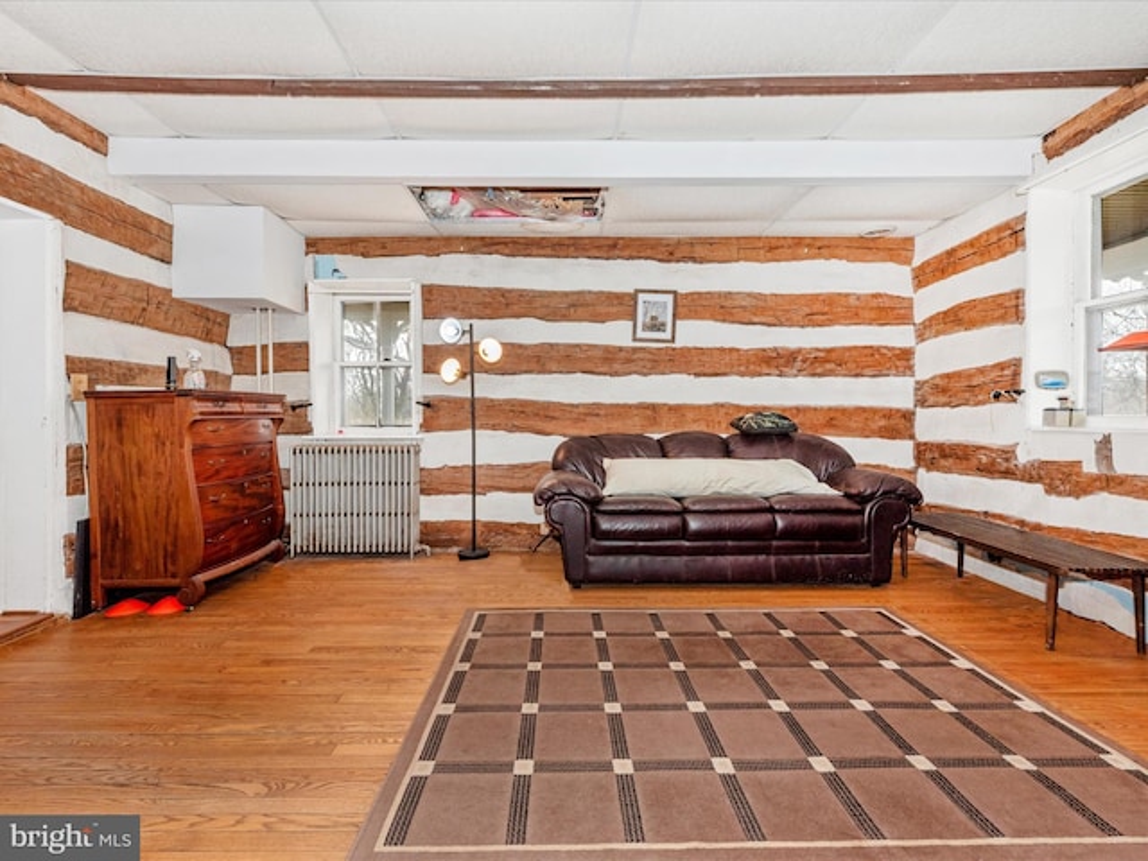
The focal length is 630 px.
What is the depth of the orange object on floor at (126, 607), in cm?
330.5
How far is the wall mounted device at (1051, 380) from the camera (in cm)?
340.2
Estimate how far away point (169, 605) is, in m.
3.320
